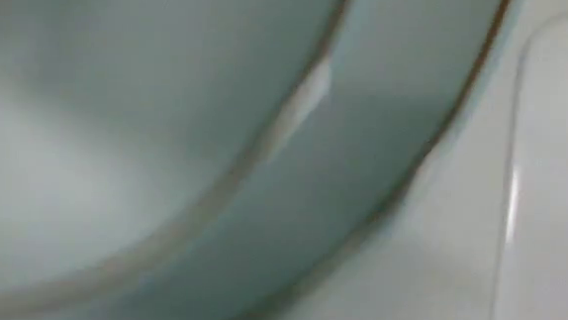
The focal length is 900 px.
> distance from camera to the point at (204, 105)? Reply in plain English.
That's 0.154 m.
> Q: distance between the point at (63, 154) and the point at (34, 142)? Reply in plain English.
My estimate is 0.006 m.
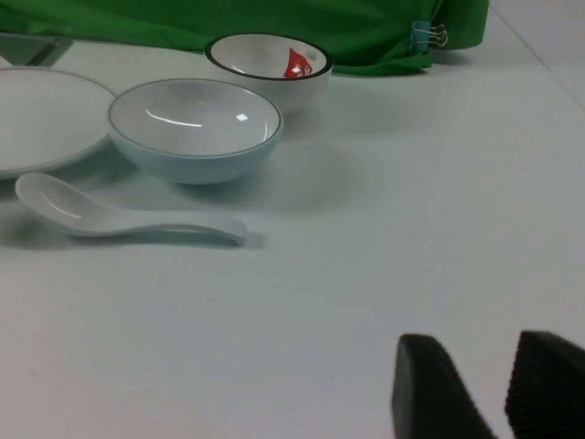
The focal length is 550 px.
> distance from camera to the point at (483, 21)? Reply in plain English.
That's 0.660 m.
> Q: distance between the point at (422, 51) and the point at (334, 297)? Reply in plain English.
My estimate is 0.405 m.
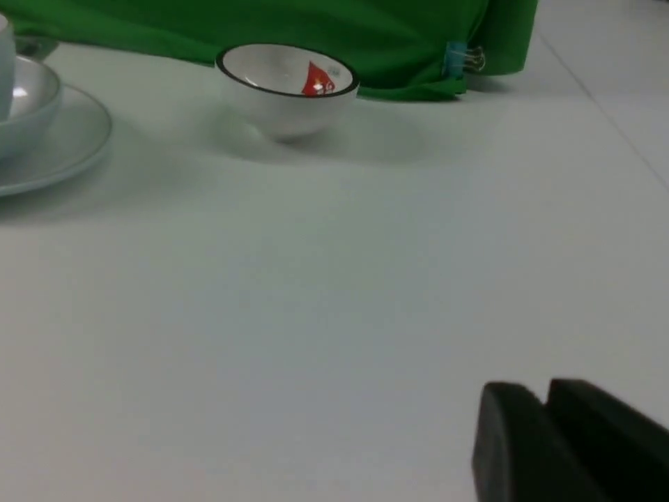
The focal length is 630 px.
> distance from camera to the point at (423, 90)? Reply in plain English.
That's 0.638 m.
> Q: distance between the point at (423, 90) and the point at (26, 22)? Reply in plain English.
My estimate is 0.387 m.
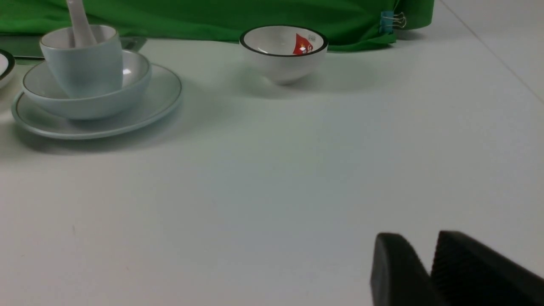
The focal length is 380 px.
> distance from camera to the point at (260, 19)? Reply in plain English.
That's 0.613 m.
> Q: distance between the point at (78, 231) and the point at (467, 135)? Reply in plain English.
My estimate is 0.395 m.
